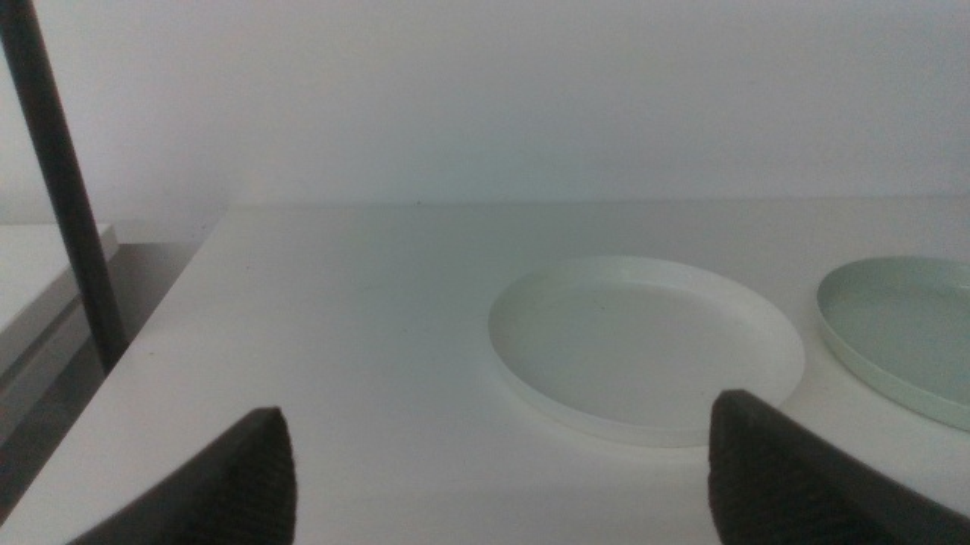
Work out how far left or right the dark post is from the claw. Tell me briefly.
Something like 0.241 m to the left.
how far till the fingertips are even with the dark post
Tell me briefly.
Around 0.278 m to go.
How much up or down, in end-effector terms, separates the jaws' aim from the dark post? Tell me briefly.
Target offset 0.041 m up.
